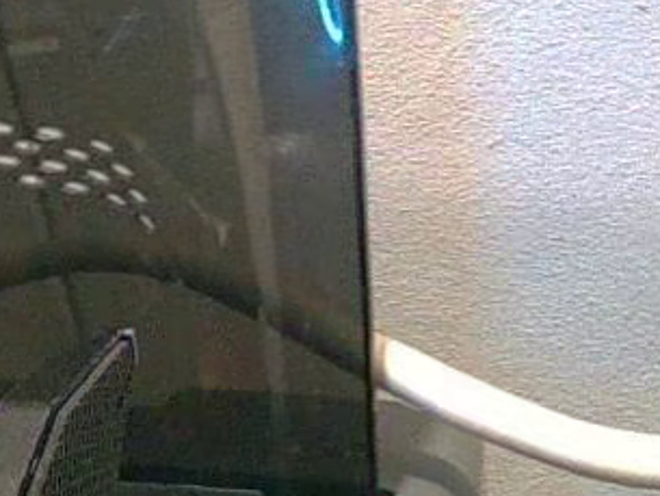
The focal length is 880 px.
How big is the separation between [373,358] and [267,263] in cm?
4.7

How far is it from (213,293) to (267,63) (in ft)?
0.269

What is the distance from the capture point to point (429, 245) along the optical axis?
481 mm

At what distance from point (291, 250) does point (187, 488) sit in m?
0.099

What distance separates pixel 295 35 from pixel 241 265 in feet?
0.258

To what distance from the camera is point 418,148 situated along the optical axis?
46.6 centimetres

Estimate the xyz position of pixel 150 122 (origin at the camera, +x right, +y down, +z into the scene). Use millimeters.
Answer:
(-59, -41, 288)

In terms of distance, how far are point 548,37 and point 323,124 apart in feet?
0.694

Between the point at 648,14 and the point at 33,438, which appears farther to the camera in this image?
the point at 648,14

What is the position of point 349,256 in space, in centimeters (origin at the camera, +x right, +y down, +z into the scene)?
(0.6, 0.3, 28.0)

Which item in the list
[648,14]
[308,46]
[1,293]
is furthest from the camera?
[648,14]

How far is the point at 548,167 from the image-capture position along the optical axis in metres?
0.456

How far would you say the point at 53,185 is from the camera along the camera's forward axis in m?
0.310

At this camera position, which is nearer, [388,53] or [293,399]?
[293,399]

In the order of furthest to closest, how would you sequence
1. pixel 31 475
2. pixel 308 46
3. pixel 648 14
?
pixel 648 14 > pixel 308 46 > pixel 31 475

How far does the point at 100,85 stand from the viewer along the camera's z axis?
28.8cm

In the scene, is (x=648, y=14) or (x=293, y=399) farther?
(x=648, y=14)

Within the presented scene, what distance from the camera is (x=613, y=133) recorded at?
1.457 ft

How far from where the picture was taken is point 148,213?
11.83 inches

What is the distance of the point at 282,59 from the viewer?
26.7 cm

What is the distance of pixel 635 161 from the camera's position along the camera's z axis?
1.463 ft

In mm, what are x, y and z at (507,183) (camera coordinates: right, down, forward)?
(93, -34, 462)

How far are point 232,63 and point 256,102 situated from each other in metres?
0.014
